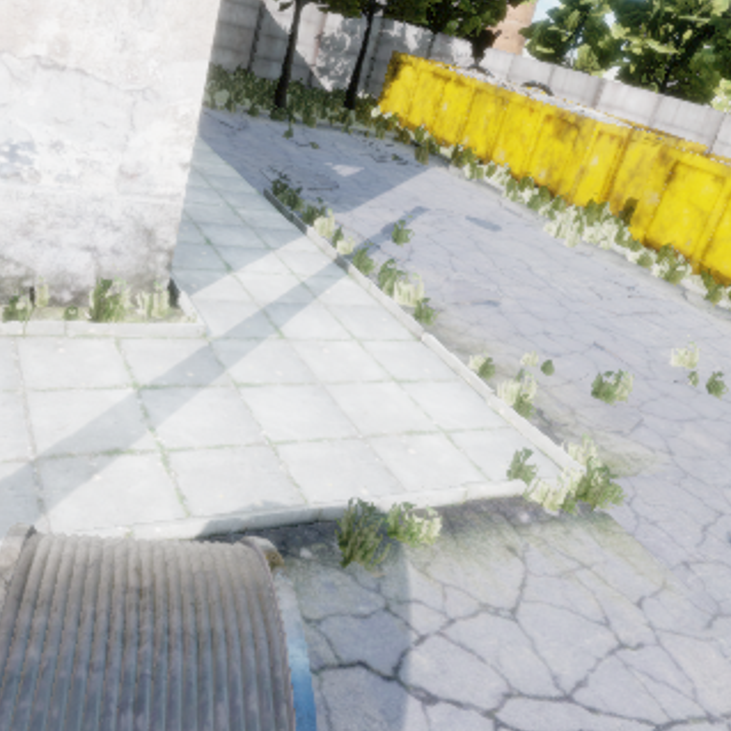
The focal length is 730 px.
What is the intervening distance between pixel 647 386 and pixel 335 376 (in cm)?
489

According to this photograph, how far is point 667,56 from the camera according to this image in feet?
102

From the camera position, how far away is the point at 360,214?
1485cm

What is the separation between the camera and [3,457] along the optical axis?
5.66m

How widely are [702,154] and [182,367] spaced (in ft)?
55.8

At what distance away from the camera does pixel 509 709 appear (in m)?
4.97

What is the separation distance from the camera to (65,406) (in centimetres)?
643

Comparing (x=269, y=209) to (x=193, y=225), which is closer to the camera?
(x=193, y=225)

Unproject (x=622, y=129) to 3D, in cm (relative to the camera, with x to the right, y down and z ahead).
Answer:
(740, -688, 2079)

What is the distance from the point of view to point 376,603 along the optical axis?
17.9ft

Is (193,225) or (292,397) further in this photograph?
(193,225)

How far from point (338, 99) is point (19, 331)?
23897 millimetres

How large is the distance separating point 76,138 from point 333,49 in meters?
27.1

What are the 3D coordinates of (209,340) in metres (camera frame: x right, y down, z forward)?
(-1.76, -0.32, 8.24)

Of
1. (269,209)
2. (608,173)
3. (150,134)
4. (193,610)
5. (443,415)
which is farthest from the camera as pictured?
(608,173)

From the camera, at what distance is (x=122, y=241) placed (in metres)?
7.93

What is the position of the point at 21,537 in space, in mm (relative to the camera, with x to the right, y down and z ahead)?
(-1102, 537, 2383)

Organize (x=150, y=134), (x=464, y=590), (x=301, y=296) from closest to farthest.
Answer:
(x=464, y=590), (x=150, y=134), (x=301, y=296)

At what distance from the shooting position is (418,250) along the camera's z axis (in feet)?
44.5

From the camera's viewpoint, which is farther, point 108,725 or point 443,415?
point 443,415

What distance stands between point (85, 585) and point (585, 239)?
17.5m

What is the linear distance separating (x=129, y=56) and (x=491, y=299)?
22.0 feet

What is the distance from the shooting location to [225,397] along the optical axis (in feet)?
23.9
